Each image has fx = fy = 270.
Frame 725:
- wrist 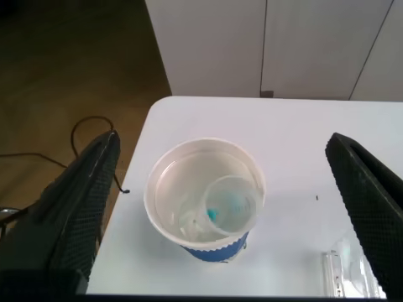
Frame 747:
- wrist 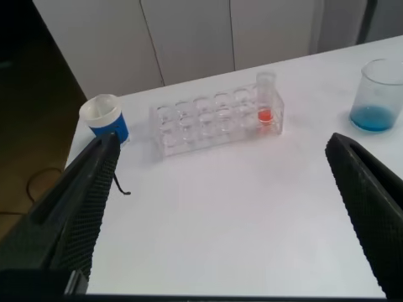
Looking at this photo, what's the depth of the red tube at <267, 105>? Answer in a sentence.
The red tube at <267, 105> appears at a camera distance of 48.8 centimetres.
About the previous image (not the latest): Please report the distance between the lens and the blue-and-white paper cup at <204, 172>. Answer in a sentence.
Measured from the camera, the blue-and-white paper cup at <204, 172> is 18.9 centimetres away.
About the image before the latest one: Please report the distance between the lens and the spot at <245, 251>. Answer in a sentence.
The camera sees the spot at <245, 251> at a depth of 23.2 centimetres.
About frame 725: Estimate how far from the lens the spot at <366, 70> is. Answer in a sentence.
By my estimate, the spot at <366, 70> is 107.2 centimetres from the camera.
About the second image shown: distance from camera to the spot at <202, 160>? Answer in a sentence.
From where the picture was taken, the spot at <202, 160> is about 49.8 centimetres away.
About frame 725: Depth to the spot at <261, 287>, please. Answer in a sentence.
From the lens, the spot at <261, 287> is about 21.5 centimetres away.
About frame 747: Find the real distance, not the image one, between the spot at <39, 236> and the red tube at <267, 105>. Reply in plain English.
Straight-line distance, the spot at <39, 236> to the red tube at <267, 105>: 46.1 centimetres.
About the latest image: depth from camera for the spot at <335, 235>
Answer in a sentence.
The estimated depth of the spot at <335, 235> from the camera is 37.2 centimetres.
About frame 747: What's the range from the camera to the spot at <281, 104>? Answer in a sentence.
The z-distance from the camera to the spot at <281, 104> is 47.6 centimetres.
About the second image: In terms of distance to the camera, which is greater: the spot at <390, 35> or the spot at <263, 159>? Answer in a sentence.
Comparing how far the spot at <390, 35> and the spot at <263, 159> are from the camera, the farther is the spot at <390, 35>.
